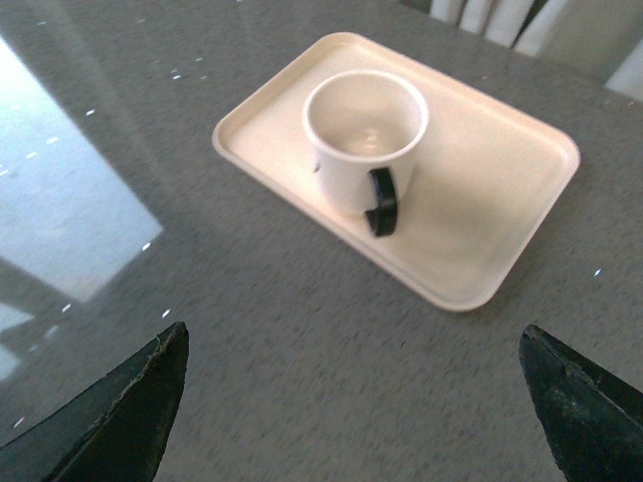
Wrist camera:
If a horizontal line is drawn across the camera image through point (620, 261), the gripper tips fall below it.
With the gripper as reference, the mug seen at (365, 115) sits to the right.
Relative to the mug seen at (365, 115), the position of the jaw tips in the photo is lower.
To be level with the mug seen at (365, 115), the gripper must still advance 291 millimeters.
